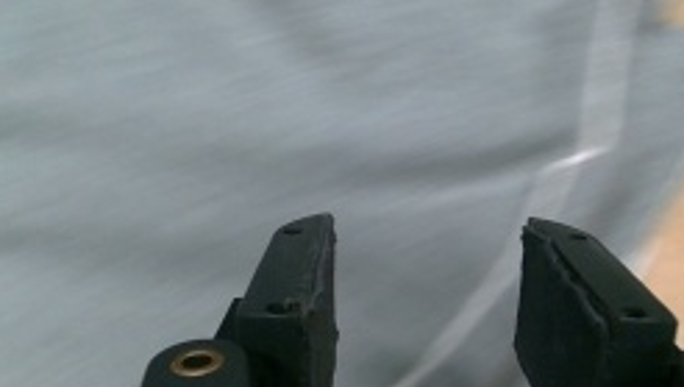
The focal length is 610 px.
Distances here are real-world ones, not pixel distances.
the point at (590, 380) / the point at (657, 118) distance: 0.152 metres
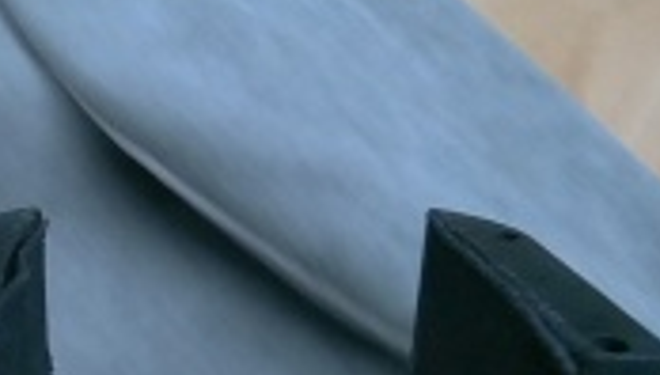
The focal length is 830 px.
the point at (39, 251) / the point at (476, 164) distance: 0.161 metres
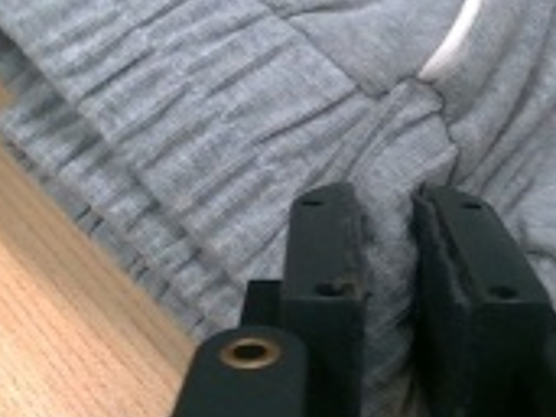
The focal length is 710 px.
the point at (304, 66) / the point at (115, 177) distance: 0.039 metres
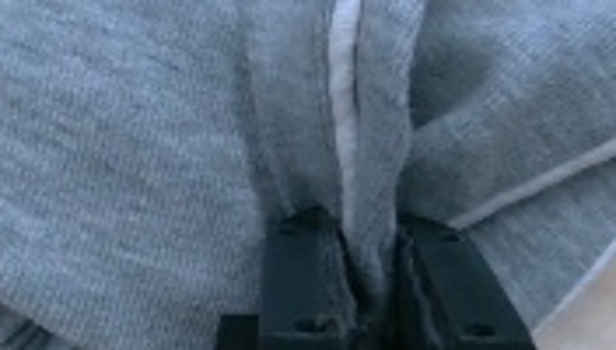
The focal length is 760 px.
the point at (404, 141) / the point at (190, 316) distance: 0.034 metres
